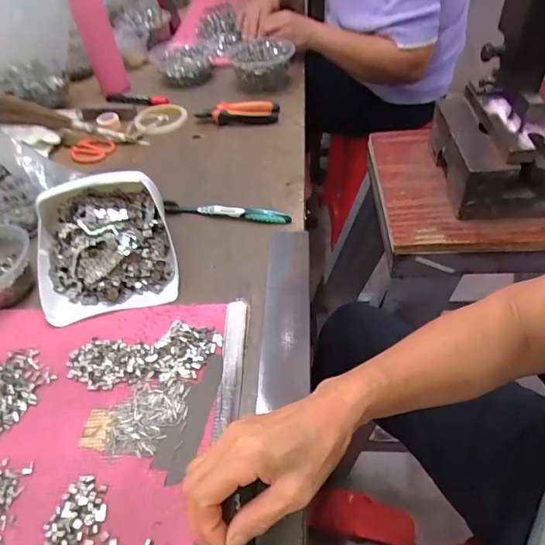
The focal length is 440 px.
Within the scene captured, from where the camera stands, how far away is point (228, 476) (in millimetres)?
280

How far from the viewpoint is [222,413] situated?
1.283 ft

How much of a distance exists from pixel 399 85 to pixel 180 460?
1.001 meters

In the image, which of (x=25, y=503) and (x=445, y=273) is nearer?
(x=25, y=503)

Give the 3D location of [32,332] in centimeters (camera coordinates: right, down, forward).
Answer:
(-26.1, 6.5, 47.6)

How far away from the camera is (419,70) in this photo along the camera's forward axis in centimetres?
99.8

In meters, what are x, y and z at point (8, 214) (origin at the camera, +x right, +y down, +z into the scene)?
(-0.351, -0.078, 0.580)

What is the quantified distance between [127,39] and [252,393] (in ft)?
2.985

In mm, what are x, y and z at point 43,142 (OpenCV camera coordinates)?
(-406, -230, 775)

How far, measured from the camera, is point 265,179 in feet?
2.128

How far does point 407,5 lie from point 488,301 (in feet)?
2.534

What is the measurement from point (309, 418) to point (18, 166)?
561 mm

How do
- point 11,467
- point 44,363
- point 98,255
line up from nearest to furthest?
point 11,467, point 44,363, point 98,255

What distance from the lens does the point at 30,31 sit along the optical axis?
935 millimetres

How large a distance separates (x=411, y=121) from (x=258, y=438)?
1.171 m

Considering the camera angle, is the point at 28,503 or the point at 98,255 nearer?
the point at 28,503

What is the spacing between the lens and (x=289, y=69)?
922 millimetres

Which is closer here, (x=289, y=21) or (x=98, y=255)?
(x=98, y=255)

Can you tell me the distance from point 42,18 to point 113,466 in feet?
3.093

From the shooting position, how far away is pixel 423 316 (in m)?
0.670

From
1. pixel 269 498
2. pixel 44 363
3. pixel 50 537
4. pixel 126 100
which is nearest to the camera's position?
pixel 269 498

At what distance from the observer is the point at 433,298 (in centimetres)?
65.4

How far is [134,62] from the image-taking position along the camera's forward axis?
1030 mm
